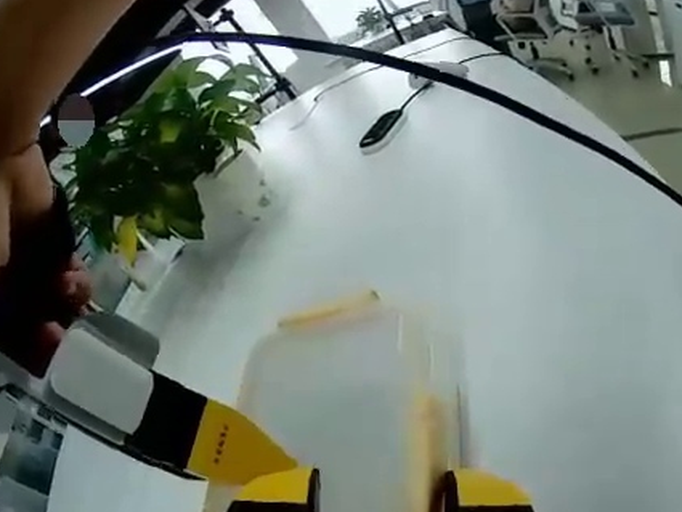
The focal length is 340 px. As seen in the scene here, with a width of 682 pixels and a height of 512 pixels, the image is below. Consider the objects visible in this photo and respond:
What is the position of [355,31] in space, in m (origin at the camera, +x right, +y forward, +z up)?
(0.082, 3.715, 2.952)

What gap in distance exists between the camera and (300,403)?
5.77 inches

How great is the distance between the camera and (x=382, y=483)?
101mm

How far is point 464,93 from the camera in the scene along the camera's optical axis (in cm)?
50.6

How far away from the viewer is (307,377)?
0.155m

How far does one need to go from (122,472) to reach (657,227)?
25.03 inches

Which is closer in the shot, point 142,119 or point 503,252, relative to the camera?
point 503,252

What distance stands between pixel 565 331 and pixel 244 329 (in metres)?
0.307

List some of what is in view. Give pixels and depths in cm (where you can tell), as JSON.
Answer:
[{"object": "pale yellow latch", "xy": [329, 308]}, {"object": "round white table", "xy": [581, 288], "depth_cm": 17.6}, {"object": "clear rectangular plastic food container", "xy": [341, 432]}, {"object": "white pot", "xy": [235, 195], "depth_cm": 48.7}]

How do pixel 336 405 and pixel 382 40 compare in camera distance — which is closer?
pixel 336 405

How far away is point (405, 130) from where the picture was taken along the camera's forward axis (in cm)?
50.1

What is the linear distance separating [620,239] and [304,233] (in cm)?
34.4

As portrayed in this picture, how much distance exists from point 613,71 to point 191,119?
3.131 meters

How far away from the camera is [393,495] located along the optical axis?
0.096 metres

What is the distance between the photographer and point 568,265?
19.2 cm

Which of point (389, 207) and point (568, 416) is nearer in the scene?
point (568, 416)

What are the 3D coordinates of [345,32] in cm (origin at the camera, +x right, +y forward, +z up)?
(-3.9, 386.9, 304.0)

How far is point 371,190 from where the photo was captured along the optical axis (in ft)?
1.347
